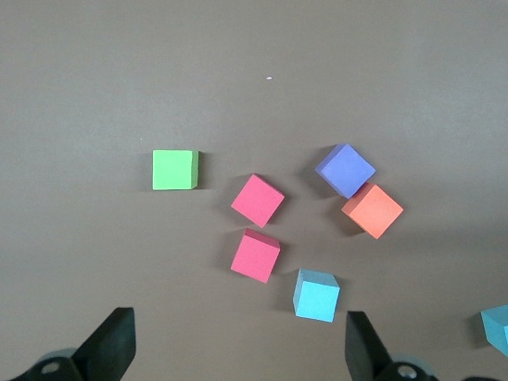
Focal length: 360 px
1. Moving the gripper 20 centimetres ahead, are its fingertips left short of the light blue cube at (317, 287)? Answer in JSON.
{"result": true}
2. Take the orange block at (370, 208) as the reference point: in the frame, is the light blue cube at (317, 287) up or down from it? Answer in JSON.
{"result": "down"}
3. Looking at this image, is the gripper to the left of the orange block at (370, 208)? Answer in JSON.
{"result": true}
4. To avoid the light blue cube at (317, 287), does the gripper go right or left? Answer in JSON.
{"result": "left"}
